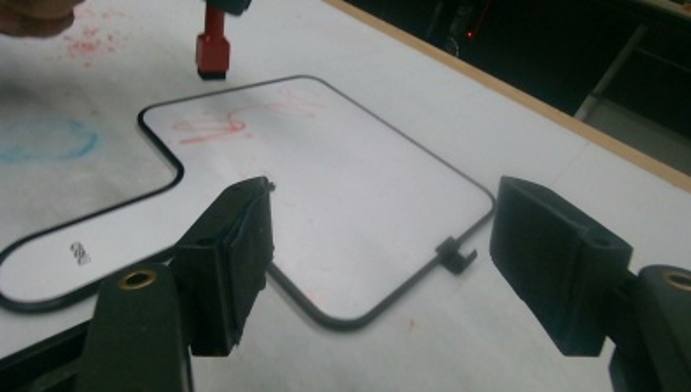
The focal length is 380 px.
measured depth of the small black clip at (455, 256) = 21 cm
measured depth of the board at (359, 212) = 22 cm
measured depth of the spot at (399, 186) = 25 cm
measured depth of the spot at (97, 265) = 16 cm
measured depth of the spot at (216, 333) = 7 cm
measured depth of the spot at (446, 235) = 22 cm
